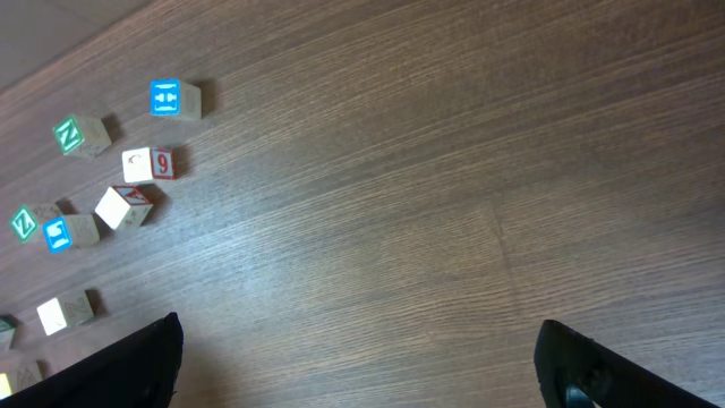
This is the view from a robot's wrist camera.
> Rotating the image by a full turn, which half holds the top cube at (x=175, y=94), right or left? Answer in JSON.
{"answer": "left"}
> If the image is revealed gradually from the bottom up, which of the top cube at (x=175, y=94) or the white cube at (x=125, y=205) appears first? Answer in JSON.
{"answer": "the white cube"}
